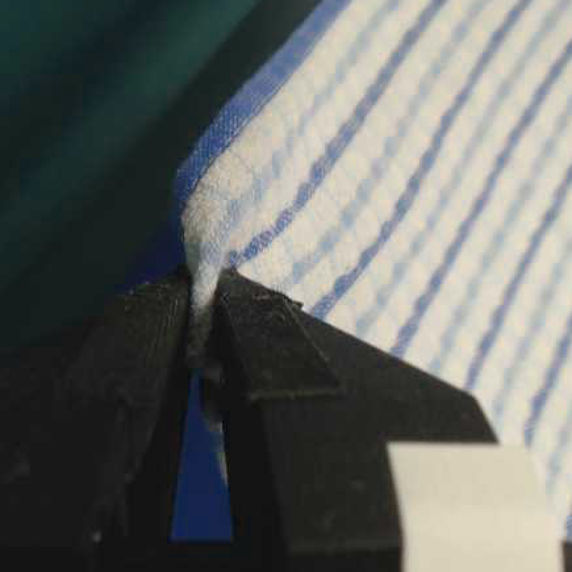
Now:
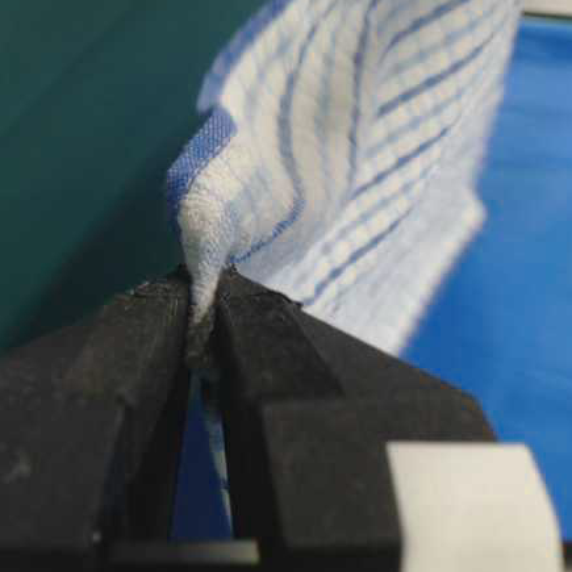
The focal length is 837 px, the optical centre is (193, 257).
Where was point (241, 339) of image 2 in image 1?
on the gripper
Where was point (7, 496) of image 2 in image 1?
on the gripper
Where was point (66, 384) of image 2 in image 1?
on the gripper
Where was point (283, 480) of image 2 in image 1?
on the gripper
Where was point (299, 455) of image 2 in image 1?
on the gripper
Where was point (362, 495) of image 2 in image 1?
on the gripper
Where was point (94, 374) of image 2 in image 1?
on the gripper
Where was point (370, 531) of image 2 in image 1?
on the gripper
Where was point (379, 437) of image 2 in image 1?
on the gripper
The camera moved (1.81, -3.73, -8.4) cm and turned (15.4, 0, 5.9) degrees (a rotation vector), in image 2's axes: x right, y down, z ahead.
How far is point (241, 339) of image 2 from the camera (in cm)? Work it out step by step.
Match in image 1: it moves with the camera, so can't triangulate
Depth ≈ 11.5 cm
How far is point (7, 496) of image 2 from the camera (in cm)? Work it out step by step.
Match in image 1: it moves with the camera, so can't triangulate
Depth ≈ 7.9 cm
